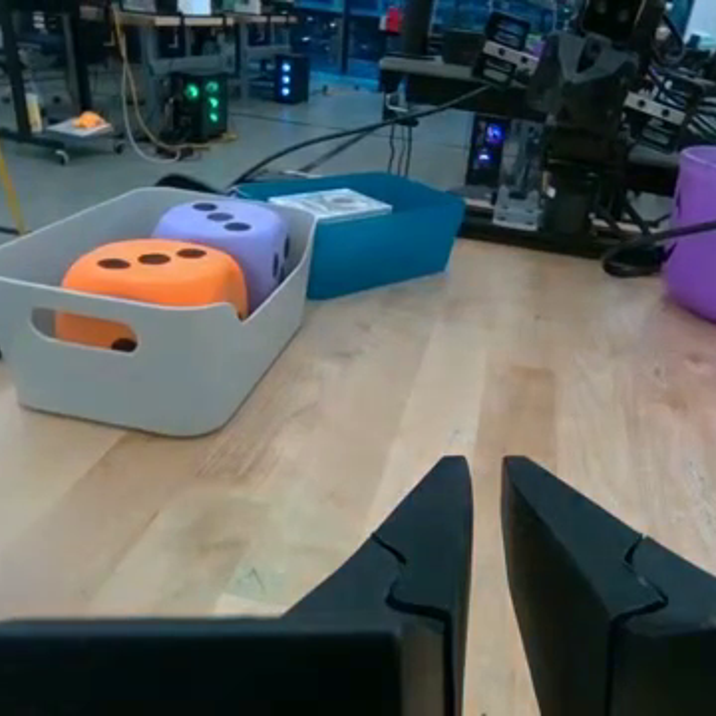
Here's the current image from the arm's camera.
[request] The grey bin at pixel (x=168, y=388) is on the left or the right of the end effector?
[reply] Left
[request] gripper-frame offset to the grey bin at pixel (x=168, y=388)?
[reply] Left: 0.140 meters, down: 0.069 meters and forward: 0.209 meters
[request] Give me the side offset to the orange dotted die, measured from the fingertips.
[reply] Left: 0.147 meters
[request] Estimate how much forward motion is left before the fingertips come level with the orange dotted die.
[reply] Around 0.237 meters
